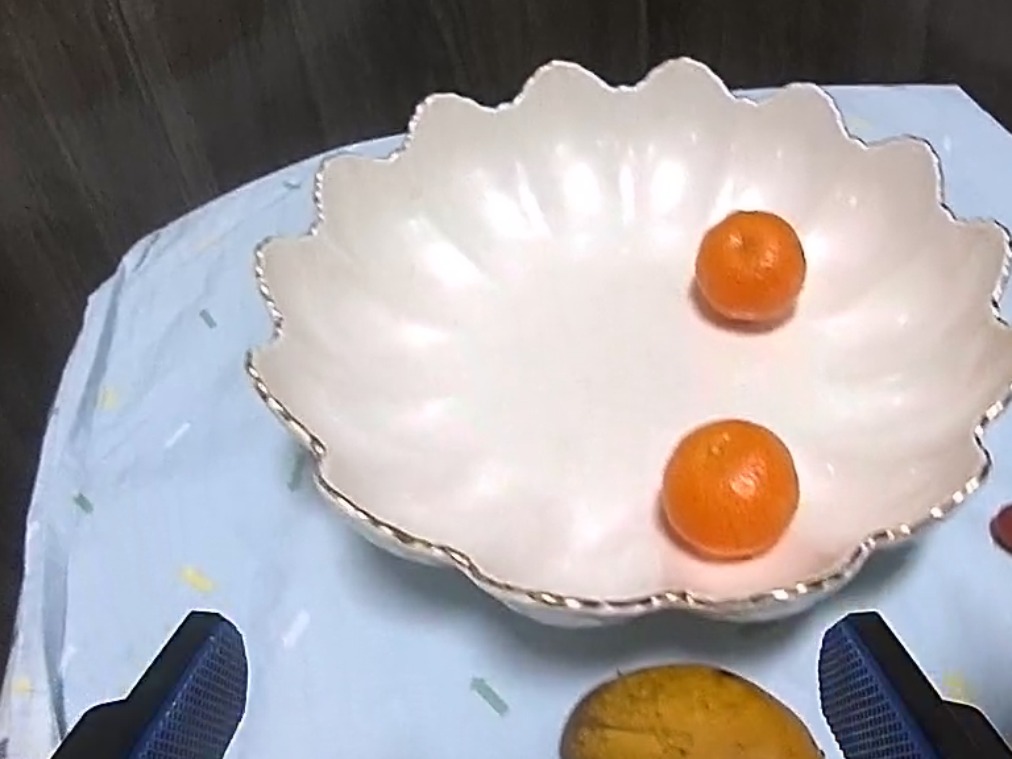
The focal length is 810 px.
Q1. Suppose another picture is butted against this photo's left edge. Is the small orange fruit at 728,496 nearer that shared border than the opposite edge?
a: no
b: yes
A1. a

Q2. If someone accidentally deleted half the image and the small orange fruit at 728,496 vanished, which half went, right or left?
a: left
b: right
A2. b

